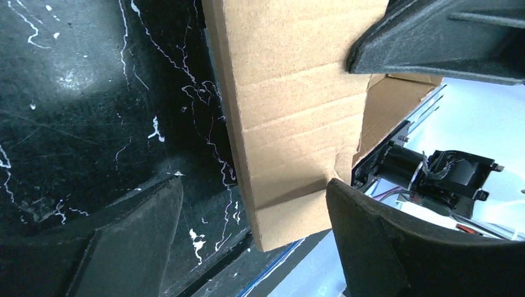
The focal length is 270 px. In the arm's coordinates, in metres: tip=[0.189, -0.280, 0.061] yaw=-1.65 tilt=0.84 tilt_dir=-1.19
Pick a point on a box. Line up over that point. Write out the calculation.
Box: at (305, 128)
Where the gripper would land: (253, 182)
Offset right in the image ≈ 0.010 m
Offset up in the image ≈ 0.039 m
Image right, in the arm's axes = (cos(yaw), sin(yaw)) = (cos(-1.65), sin(-1.65)) = (-0.079, -0.997)
Image up, in the arm's axes = (-sin(yaw), cos(yaw)) = (0.997, -0.079)
Move = offset right × image right + offset up × image up = 0.010 × (-0.079, -0.997) + 0.039 × (0.997, -0.079) = (0.038, -0.013) m
Goal = tip + move = (0.189, -0.280) + (0.038, -0.013) = (0.227, -0.293) m
Distance to move = √(0.038² + (-0.013)²) = 0.040 m
Lined up already (within 0.02 m)? 0.040 ≥ 0.02, so no
